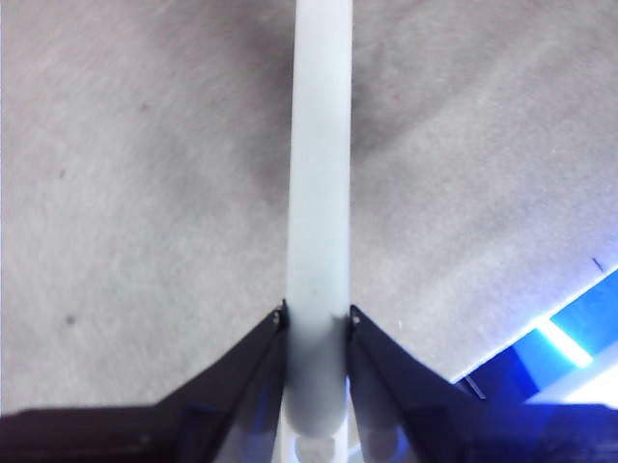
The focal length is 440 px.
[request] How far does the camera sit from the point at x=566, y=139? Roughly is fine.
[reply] 23 centimeters
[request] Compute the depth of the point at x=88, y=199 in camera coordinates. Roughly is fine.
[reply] 29 centimeters
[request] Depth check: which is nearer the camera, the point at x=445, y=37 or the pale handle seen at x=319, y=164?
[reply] the pale handle seen at x=319, y=164
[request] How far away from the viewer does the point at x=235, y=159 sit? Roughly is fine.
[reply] 27 centimeters
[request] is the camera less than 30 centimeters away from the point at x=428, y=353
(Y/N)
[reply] Y
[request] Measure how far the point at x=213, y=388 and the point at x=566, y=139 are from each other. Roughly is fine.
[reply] 23 centimeters
